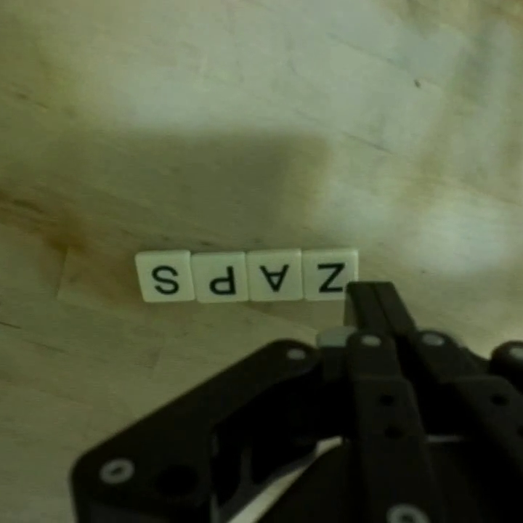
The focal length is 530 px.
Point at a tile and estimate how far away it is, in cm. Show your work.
Pixel: (275, 266)
Edge pixels: (247, 276), (301, 274)
Span in pixels = √((301 - 247)² + (276 - 274)²) = 54 px
True span ≈ 1.9 cm
Distance from the camera = focal length · true span / span in pixels = 530 · 1.9 / 54 = 18.6 cm
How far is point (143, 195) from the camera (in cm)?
17.3
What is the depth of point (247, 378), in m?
0.110
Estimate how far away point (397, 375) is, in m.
0.105
